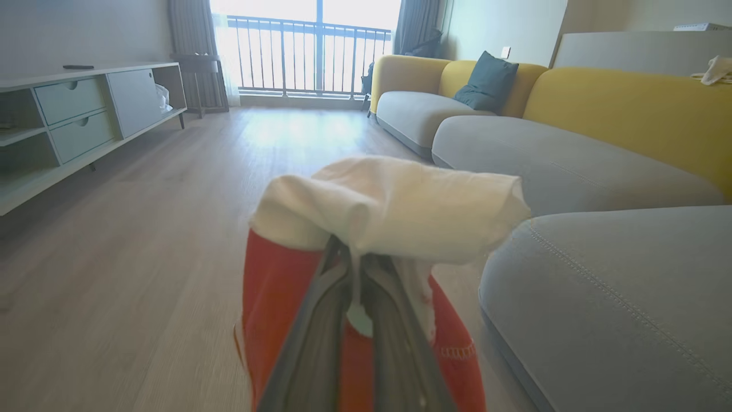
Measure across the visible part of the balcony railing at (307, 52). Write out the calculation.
Actual size ≈ 77.3 cm
Opposite edges: (304, 92), (310, 22)
Apparent size = √((310 − 304)² + (92 − 22)²) = 70 px
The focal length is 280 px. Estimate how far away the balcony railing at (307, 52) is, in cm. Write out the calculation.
Distance = focal length × actual size / apparent size = 280 × 77.3 / 70 = 309.2 cm
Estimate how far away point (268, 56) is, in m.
3.195
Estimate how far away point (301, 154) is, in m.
1.873
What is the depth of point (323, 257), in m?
0.087
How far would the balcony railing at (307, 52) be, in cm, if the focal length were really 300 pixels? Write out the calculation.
Distance = focal length × actual size / apparent size = 300 × 77.3 / 70 = 331.3 cm
